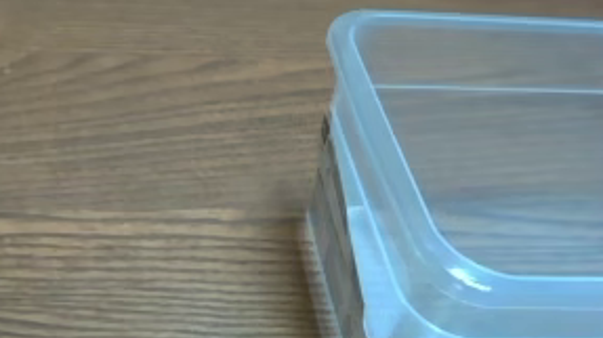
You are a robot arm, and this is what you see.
Input: How far is it from the spot at <589, 181> over to the spot at <593, 78>? Answer in centimetres.
Output: 6.9 centimetres
Input: Who is nearer to the camera, the spot at <387, 217> or the spot at <501, 171>?
Output: The spot at <387, 217>
Input: How far do you reckon the spot at <442, 315> is from the spot at <501, 171>? Answer in centimetres.
Output: 15.5 centimetres
Input: How far away from the viewer does the spot at <593, 78> sit? Answer in centimetres.
Output: 31.2 centimetres
Input: The spot at <442, 315> vs the spot at <578, 236>, which is nearer the lens?
Output: The spot at <442, 315>
